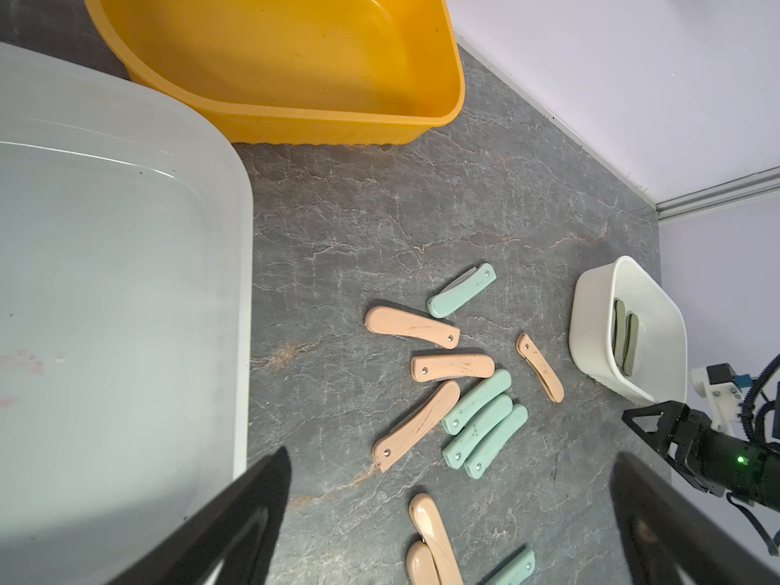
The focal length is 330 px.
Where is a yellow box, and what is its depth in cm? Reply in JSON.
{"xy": [294, 70], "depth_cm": 27.3}
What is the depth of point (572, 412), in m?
0.445
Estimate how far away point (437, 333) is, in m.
0.317
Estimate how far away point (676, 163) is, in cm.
62.7
